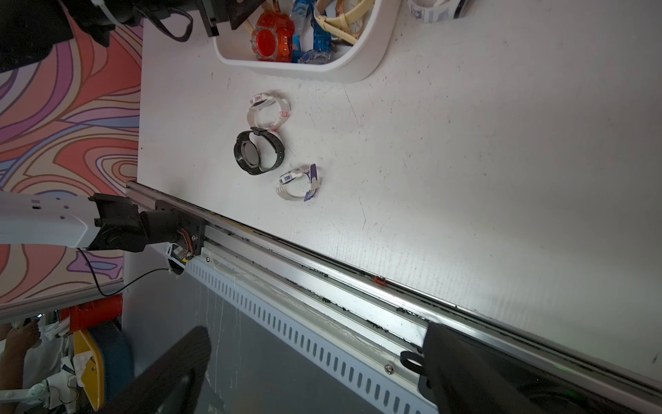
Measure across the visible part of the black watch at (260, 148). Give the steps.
Physical size ≈ 6.9 cm
Edges: (236, 161), (279, 140)
Apparent size = √((279 - 236)² + (161 - 140)²) = 48 px
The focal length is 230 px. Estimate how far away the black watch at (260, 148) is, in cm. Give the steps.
Distance from the camera = focal length · physical size / apparent size = 230 · 6.9 / 48 = 33.1 cm
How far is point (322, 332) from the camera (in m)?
0.306
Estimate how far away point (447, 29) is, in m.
0.225
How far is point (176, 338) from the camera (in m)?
0.517
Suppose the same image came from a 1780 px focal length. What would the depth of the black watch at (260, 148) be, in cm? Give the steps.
Distance from the camera = focal length · physical size / apparent size = 1780 · 6.9 / 48 = 255.9 cm
